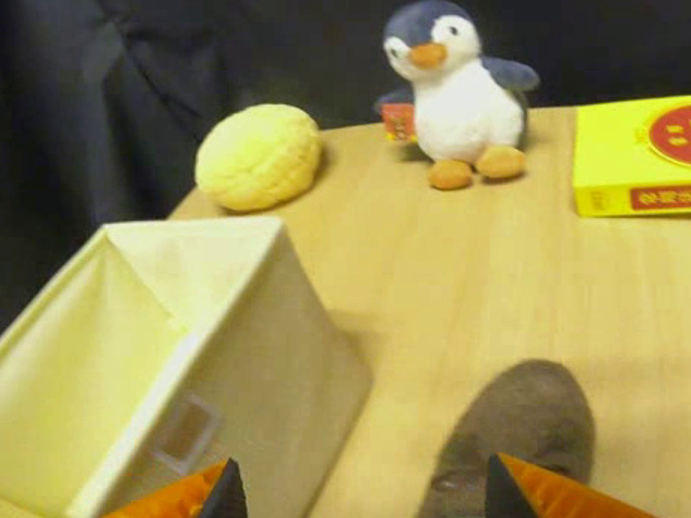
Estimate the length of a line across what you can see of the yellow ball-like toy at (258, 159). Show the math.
Actual span ≈ 15.6 cm
Edges: (196, 159), (321, 159)
Apparent span = 321 - 196 = 125 px
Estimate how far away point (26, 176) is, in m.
0.796
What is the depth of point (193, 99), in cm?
96.2
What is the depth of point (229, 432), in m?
0.217
